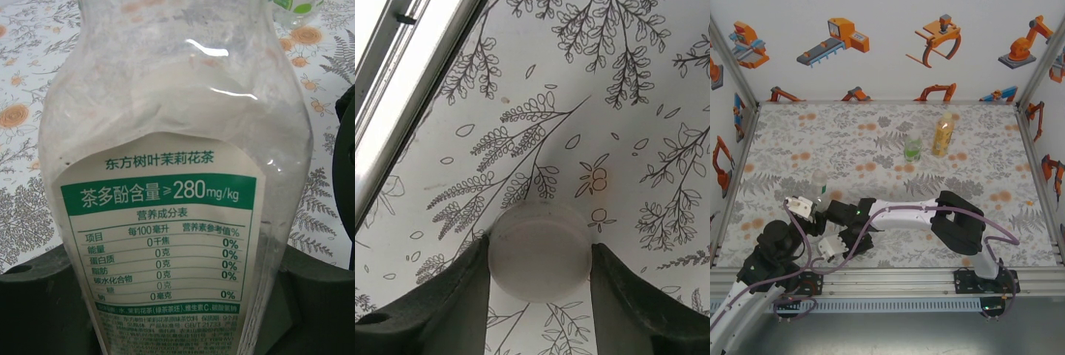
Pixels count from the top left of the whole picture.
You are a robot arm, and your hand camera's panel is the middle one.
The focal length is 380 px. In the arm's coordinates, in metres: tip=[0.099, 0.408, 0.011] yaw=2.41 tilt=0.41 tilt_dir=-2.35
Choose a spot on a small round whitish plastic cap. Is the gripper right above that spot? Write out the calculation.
Small round whitish plastic cap: pixel (537, 233)
Where the gripper would land: (542, 249)
Gap right in the picture ≈ -0.001 m
Gap up in the picture ≈ 0.014 m
Picture right, in the arm's axes = (cos(yaw), sin(yaw)) = (cos(2.41), sin(2.41)) = (-0.744, 0.668)
Picture up, in the arm's axes = (-sin(yaw), cos(yaw)) = (-0.668, -0.744)
Move = gap right × picture right + gap up × picture up = -0.001 × (-0.744, 0.668) + 0.014 × (-0.668, -0.744) = (-0.009, -0.011) m
Target = tip + move = (0.099, 0.408) + (-0.009, -0.011) = (0.090, 0.397) m
Length of the move = √((-0.009)² + (-0.011)²) = 0.014 m
Lined up (within 0.02 m)? 0.014 < 0.02, so yes
